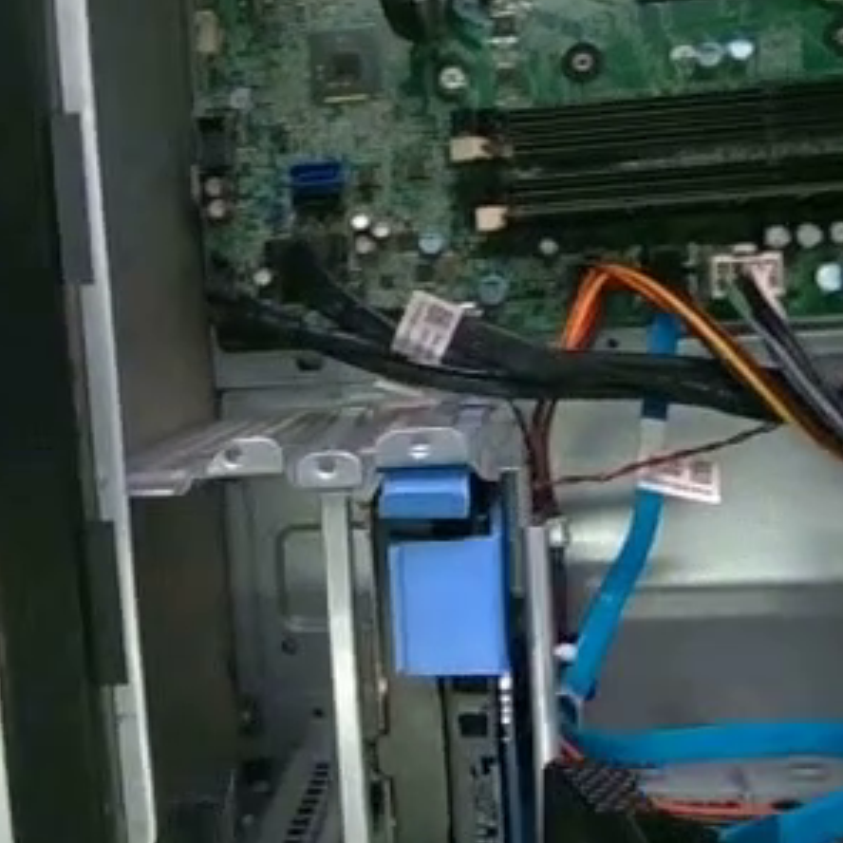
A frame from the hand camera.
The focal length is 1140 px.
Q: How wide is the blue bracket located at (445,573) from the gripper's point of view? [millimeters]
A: 22 millimeters.
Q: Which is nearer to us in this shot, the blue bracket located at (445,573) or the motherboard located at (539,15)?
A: The blue bracket.
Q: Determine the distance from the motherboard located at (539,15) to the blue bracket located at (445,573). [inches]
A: 7.8 inches.
